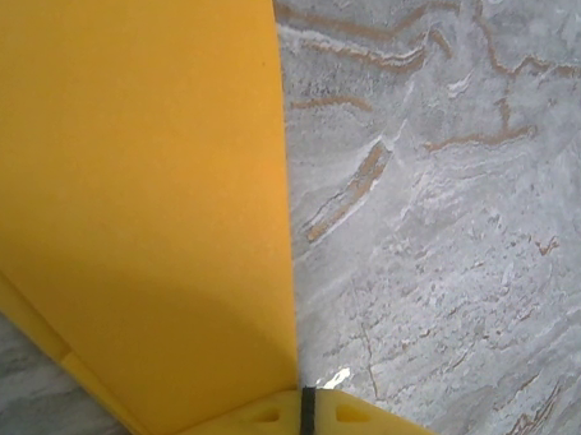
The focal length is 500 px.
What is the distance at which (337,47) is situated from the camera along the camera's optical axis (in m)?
0.082

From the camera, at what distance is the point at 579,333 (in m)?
0.184

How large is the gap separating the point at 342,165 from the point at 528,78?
0.065 meters

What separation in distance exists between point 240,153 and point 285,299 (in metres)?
0.026

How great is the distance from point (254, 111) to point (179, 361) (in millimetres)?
38

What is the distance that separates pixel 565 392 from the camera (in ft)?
0.619

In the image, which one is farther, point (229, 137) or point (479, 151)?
point (479, 151)

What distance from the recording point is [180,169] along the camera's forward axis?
6.8cm

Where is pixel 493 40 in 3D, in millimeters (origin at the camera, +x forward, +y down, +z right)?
(110, -39, 45)

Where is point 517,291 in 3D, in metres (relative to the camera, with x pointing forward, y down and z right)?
(0.143, 0.021, 0.066)

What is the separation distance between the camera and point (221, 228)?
0.074 meters

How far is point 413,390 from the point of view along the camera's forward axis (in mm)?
119

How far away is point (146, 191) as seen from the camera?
6.5cm

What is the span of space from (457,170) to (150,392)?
0.078 m

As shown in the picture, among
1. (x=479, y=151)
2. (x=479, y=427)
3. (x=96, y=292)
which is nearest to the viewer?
(x=96, y=292)

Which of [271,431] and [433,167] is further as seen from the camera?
[433,167]

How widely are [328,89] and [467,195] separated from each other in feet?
0.167

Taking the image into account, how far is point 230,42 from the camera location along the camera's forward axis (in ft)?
0.226

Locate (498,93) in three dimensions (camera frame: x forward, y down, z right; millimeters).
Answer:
(116, -29, 48)

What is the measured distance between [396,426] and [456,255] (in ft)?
0.183

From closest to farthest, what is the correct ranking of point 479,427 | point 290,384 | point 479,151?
point 290,384, point 479,151, point 479,427

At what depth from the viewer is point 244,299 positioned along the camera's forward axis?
0.078m

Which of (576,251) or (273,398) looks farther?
(576,251)
